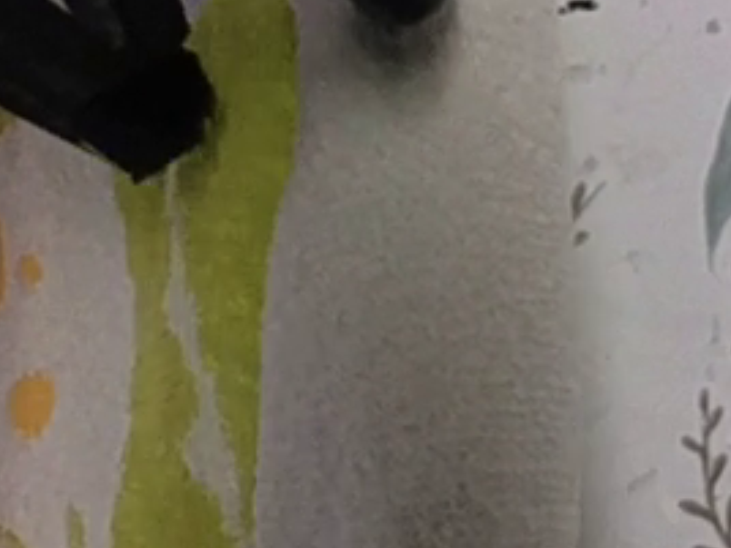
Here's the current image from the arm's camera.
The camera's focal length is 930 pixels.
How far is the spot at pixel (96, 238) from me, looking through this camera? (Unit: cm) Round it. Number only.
14
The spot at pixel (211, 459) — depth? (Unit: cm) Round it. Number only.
12
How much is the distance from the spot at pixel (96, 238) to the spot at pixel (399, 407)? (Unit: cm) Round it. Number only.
7
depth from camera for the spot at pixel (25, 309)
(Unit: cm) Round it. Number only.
15
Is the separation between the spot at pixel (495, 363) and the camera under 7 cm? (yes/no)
No.
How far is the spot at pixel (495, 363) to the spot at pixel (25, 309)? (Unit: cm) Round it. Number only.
9
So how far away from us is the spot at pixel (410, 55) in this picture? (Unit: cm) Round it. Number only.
11
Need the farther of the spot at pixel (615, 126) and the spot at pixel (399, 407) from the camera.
spot at pixel (615, 126)
